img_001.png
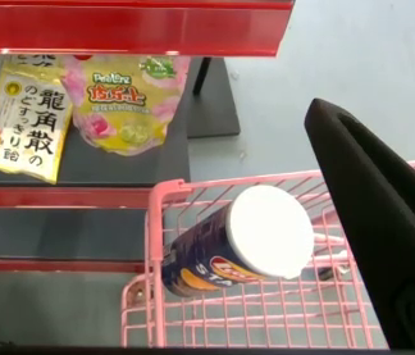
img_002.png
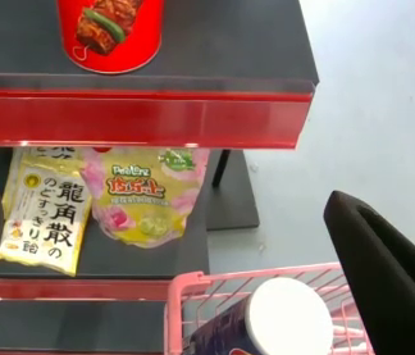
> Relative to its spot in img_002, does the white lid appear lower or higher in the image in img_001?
higher
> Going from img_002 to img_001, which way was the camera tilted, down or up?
down
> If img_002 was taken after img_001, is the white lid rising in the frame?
no
